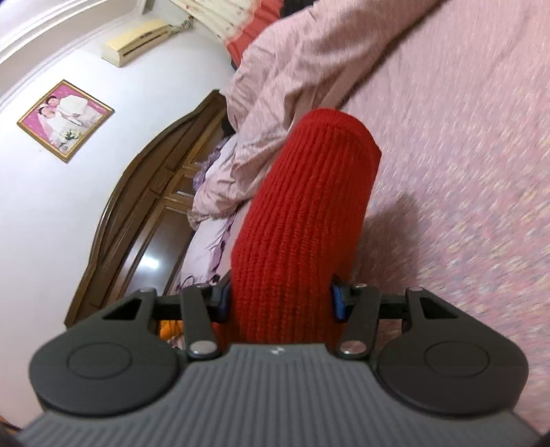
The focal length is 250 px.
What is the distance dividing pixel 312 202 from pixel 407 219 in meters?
0.169

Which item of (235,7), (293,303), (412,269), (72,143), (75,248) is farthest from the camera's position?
(235,7)

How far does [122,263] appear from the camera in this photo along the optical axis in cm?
118.9

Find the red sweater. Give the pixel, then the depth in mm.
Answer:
[302,213], 118 mm

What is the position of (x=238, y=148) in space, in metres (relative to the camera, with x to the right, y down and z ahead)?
(-0.126, -0.197, 0.781)

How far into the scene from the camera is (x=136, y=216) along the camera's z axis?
1.340 m

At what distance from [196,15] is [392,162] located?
113.06 inches

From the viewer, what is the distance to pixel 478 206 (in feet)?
0.550

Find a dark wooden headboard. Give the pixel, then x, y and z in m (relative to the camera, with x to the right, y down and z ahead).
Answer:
(138, 213), at (-0.833, 0.009, 1.354)

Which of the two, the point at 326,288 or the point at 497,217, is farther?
the point at 497,217

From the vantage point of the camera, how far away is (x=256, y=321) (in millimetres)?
99

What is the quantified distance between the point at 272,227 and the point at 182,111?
207.4 centimetres

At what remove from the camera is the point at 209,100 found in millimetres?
1976

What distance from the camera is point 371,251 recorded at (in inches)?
10.57

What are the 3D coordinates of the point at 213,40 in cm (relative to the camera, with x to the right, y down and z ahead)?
(-74.1, -193.7, 237.1)

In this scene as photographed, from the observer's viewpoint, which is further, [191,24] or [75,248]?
[191,24]

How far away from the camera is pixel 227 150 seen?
154.6 cm

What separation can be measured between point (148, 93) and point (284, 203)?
2.163 metres

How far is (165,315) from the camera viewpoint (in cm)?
8.4
